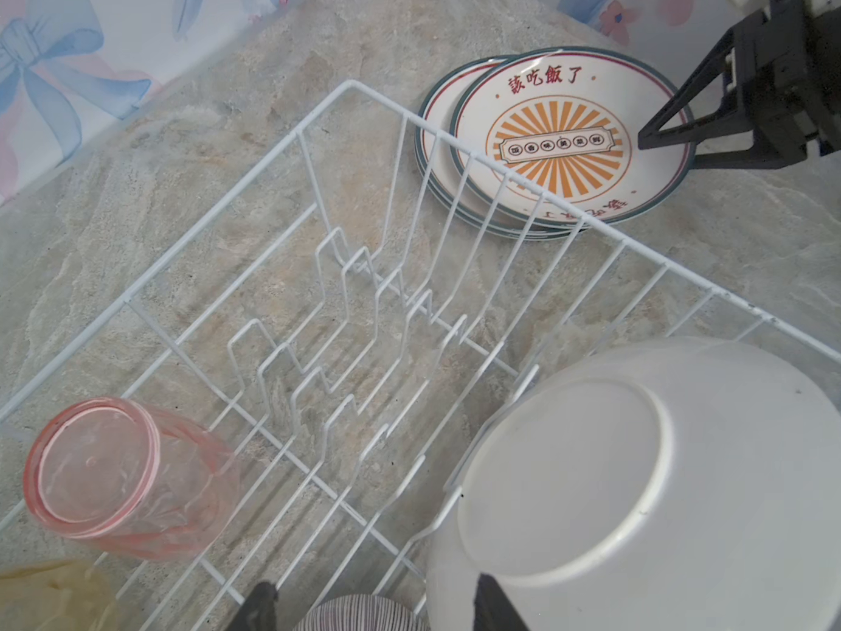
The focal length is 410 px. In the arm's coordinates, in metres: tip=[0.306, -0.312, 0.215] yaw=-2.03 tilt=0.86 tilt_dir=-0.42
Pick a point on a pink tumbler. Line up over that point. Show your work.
Pink tumbler: at (129, 479)
Where the gripper would land: (374, 570)
Offset right in the image ≈ -0.113 m
Offset up in the image ≈ 0.041 m
Image right, in the arm's axes = (cos(yaw), sin(yaw)) = (cos(-2.03), sin(-2.03)) = (-0.443, -0.896)
Image up, in the arm's axes = (-sin(yaw), cos(yaw)) = (0.896, -0.443)
Move = offset right × image right + offset up × image up = -0.113 × (-0.443, -0.896) + 0.041 × (0.896, -0.443) = (0.087, 0.083) m
Goal = tip + move = (0.306, -0.312) + (0.087, 0.083) = (0.393, -0.229) m
Distance to move = √(0.087² + 0.083²) = 0.120 m
Lined up to begin with (within 0.02 m)? 0.120 ≥ 0.02, so no
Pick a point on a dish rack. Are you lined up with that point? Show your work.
Dish rack: at (336, 324)
Where the gripper would land: (374, 570)
Offset right in the image ≈ -0.030 m
Offset up in the image ≈ 0.176 m
Image right, in the arm's axes = (cos(yaw), sin(yaw)) = (cos(-2.03), sin(-2.03)) = (-0.443, -0.896)
Image up, in the arm's axes = (-sin(yaw), cos(yaw)) = (0.896, -0.443)
Move = offset right × image right + offset up × image up = -0.030 × (-0.443, -0.896) + 0.176 × (0.896, -0.443) = (0.171, -0.051) m
Goal = tip + move = (0.306, -0.312) + (0.171, -0.051) = (0.477, -0.363) m
Distance to move = √(0.171² + (-0.051)²) = 0.178 m
Lined up (within 0.02 m)? 0.178 ≥ 0.02, so no
